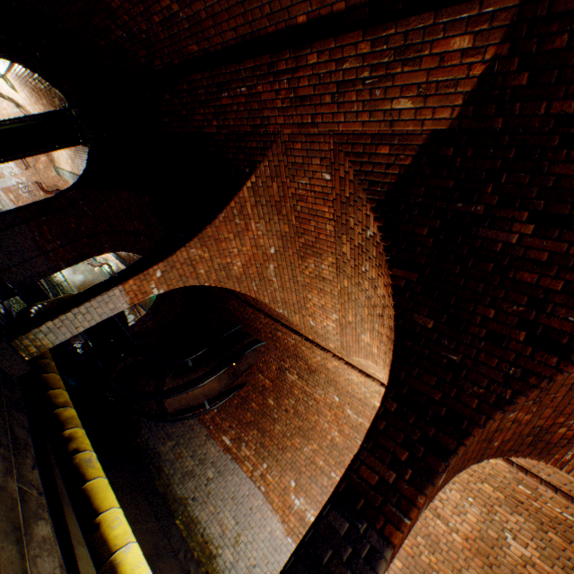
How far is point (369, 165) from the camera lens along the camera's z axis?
321 cm

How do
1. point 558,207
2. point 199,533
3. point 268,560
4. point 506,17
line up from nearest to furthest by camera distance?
1. point 506,17
2. point 558,207
3. point 268,560
4. point 199,533

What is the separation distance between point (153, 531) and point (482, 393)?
23.0ft

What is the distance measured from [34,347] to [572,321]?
6415 millimetres

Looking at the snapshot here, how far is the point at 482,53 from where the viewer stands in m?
2.11

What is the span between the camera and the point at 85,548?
4.11 meters

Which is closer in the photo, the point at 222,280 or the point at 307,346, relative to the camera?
the point at 222,280

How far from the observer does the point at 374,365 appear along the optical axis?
479cm

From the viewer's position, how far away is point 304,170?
4035 mm

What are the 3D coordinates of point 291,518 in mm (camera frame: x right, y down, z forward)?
(85, 4875, 6035)

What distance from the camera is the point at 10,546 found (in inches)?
84.1

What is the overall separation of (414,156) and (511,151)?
2.58ft

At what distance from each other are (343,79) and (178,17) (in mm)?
2816

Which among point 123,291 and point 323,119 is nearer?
point 323,119

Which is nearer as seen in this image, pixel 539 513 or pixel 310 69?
pixel 310 69

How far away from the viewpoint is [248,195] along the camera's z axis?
189 inches

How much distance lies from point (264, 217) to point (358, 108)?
7.90 ft

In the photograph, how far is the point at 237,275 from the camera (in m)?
5.86

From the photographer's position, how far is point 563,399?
2.29 meters

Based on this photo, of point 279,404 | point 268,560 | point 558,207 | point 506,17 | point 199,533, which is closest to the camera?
point 506,17

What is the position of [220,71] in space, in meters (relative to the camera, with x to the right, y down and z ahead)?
(-0.94, -3.04, 4.05)

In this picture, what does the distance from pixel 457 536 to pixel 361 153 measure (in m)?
6.43

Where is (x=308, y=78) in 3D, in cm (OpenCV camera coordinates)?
(23, -230, 317)
